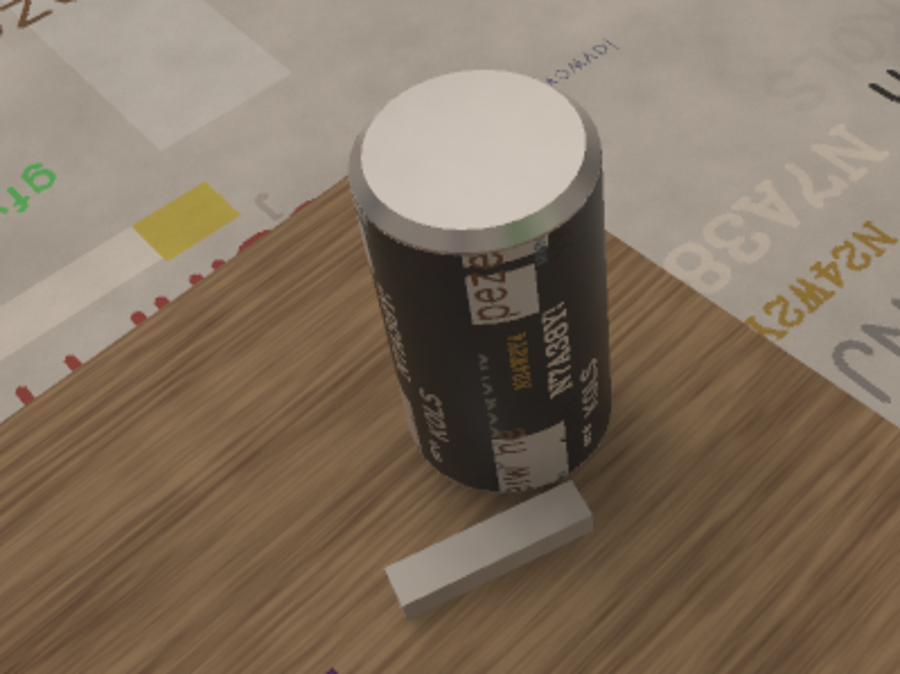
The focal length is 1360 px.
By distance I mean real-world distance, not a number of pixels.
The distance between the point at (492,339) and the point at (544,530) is 0.076 meters.
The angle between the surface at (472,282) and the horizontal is 90 degrees.
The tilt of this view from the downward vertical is 38 degrees.
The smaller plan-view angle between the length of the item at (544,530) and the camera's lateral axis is 24 degrees.
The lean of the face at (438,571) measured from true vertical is 89 degrees.
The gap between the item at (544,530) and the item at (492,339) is 0.005 meters.
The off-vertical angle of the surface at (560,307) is 0 degrees.
